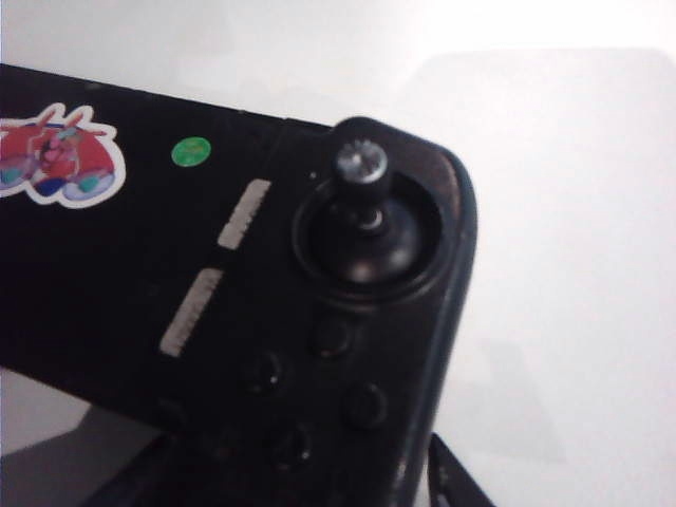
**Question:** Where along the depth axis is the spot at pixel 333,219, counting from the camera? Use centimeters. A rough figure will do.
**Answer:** about 9 centimetres

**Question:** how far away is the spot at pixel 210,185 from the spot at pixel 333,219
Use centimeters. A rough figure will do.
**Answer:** about 3 centimetres

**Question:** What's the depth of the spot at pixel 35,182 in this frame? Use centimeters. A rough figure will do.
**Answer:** about 11 centimetres

